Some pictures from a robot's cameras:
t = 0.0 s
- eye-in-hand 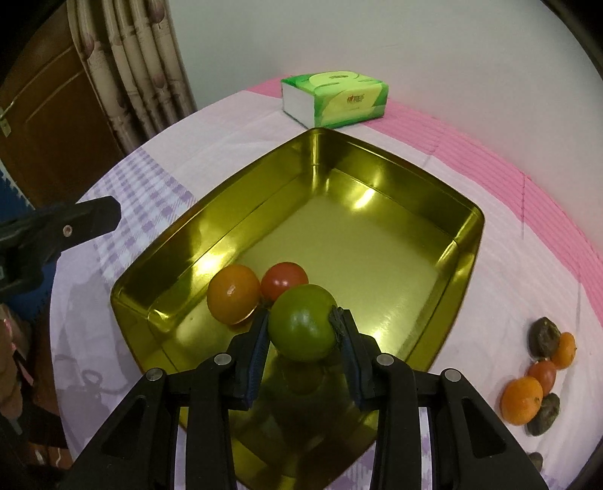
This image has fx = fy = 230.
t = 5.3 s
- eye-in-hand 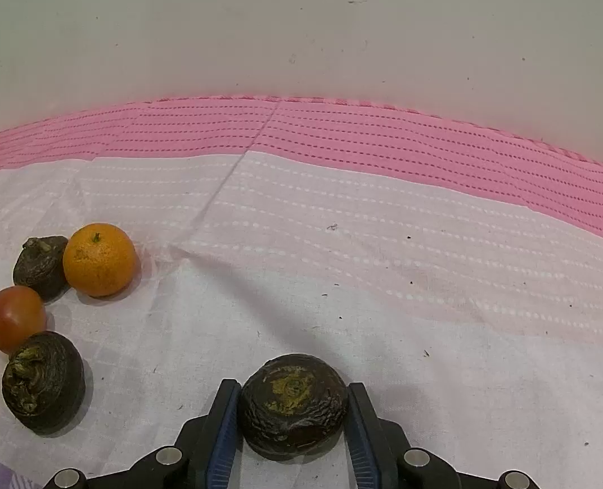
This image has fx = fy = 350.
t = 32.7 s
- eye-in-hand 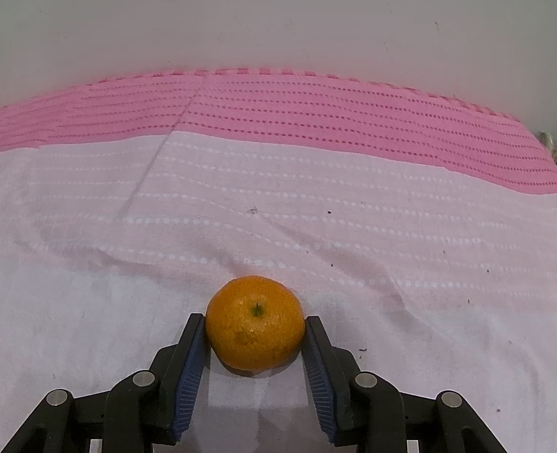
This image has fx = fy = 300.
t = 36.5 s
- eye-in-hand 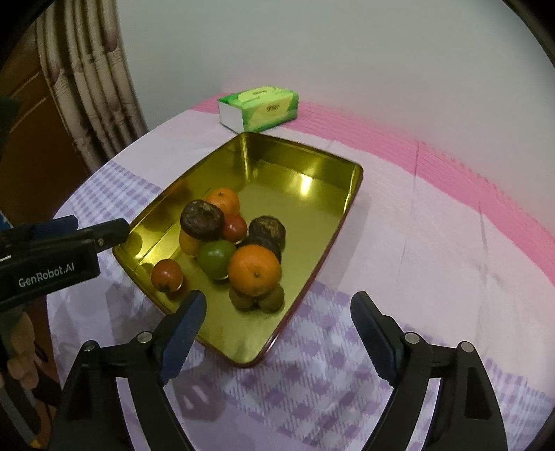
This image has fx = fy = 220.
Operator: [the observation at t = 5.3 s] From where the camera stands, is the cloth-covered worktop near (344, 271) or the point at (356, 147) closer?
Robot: cloth-covered worktop near (344, 271)
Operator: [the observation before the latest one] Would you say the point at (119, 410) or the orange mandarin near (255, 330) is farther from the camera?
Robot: orange mandarin near (255, 330)
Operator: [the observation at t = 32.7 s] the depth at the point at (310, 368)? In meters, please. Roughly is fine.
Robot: 0.10
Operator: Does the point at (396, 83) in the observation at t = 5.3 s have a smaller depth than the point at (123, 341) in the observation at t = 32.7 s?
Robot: No.
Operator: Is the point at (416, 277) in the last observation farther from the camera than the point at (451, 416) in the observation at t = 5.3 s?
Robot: Yes.
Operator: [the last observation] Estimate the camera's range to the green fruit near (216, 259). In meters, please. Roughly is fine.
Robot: 0.18
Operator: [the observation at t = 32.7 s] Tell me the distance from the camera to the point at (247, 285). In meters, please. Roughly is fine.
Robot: 0.11
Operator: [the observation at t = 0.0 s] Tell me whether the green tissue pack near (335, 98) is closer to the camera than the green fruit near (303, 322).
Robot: No.
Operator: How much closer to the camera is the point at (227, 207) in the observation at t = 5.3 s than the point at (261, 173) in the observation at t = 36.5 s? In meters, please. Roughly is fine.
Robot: 0.09
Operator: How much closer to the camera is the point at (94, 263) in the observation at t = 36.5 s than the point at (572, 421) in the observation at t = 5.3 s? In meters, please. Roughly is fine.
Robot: 0.03
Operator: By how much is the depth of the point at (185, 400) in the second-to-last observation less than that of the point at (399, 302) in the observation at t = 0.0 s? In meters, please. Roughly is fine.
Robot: 0.09
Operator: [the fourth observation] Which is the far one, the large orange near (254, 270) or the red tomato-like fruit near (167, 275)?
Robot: red tomato-like fruit
